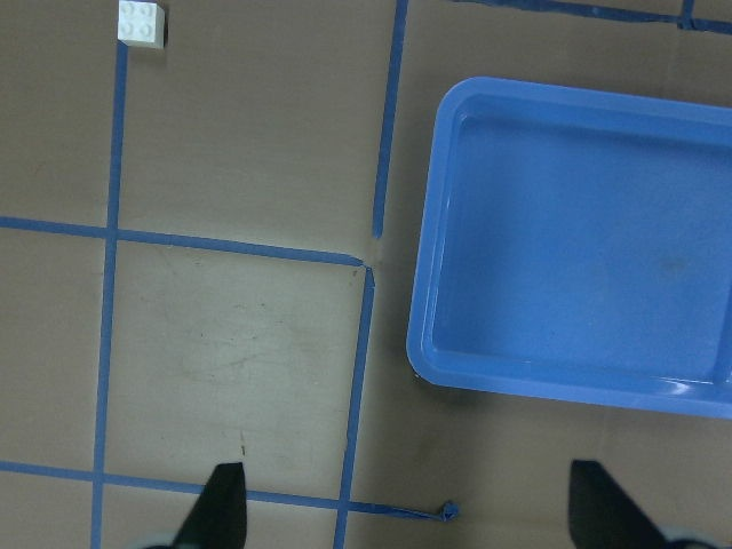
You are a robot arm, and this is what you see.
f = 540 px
[request] How far is the point at x=203, y=244 from where the picture was taken?
[reply] 46.9 centimeters
[request] Let me know the depth of the point at x=574, y=294.
[reply] 46.9 centimeters
[request] Estimate how far from the lens the point at x=152, y=367 is.
[reply] 48.3 centimeters
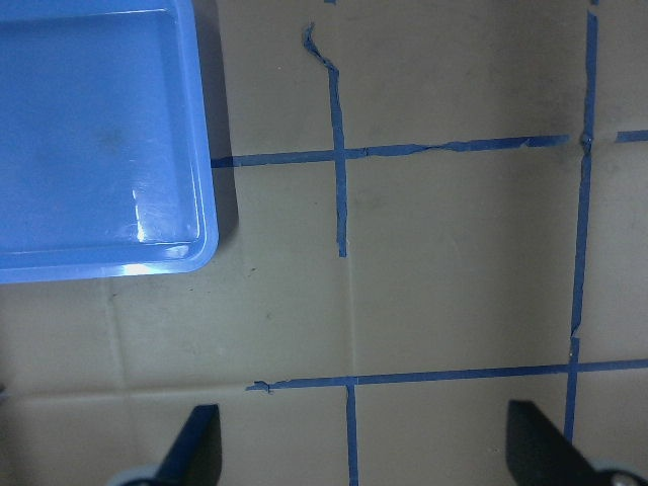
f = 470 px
[request] How far is the point at x=365, y=340 from where the picture was taken?
[reply] 48.8 centimeters
[request] Let me know the depth of the point at x=493, y=63.
[reply] 43.0 centimeters
[request] Estimate how far from the lens the point at x=254, y=228 is.
[reply] 46.2 centimeters
